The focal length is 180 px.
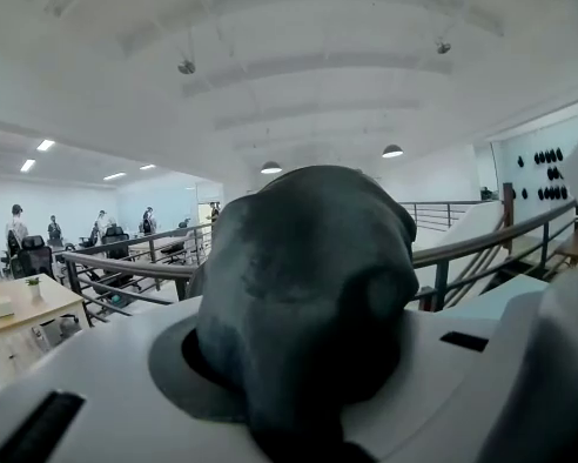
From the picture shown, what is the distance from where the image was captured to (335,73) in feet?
8.15

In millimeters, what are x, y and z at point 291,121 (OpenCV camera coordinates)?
(135, -2828, 4049)

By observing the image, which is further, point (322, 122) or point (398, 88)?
point (322, 122)

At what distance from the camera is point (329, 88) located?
295.6cm

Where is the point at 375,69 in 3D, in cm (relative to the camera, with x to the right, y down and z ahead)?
(173.5, -289.6, 235.3)

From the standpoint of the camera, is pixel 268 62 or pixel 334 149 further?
pixel 334 149

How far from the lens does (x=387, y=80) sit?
264.2cm

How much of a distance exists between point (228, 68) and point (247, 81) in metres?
0.48

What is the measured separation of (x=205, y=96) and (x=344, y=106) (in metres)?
3.23

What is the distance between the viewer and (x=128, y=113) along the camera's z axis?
4.796ft

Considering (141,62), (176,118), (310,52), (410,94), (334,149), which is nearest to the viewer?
(141,62)

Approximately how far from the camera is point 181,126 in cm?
264.0

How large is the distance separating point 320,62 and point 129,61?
302.6 cm

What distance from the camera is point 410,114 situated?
3828mm

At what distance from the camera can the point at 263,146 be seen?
17.284 feet

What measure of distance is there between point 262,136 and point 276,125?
0.71 meters

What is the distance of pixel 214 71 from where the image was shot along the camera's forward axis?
2031mm
